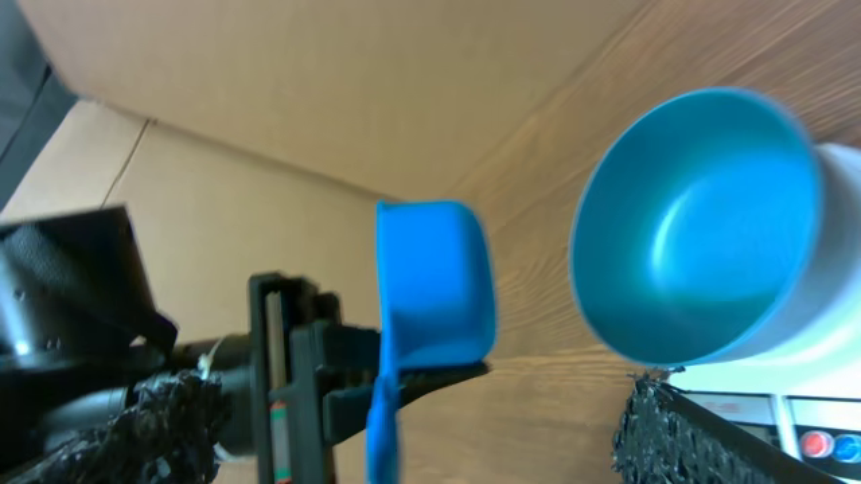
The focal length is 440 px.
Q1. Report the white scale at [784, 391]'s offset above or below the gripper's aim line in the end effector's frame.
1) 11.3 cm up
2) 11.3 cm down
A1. 2

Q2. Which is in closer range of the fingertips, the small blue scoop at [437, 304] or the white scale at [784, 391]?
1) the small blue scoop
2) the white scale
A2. 1

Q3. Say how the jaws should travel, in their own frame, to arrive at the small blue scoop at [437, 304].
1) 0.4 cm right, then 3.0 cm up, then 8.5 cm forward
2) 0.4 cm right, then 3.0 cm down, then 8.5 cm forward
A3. 2

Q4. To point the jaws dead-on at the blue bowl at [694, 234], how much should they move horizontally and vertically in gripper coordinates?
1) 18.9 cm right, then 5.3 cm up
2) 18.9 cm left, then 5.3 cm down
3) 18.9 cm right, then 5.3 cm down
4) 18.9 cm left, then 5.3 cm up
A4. 3

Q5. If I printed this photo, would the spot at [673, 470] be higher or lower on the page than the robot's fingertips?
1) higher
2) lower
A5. 2

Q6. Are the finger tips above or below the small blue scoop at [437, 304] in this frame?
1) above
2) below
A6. 2

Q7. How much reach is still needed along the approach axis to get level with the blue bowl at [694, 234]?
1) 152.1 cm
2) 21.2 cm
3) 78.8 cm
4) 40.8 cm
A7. 2

